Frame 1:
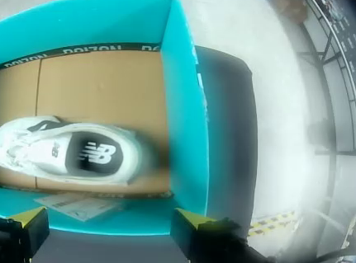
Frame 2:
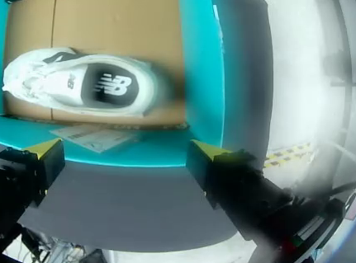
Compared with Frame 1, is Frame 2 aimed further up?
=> no
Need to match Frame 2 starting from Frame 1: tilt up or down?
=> down
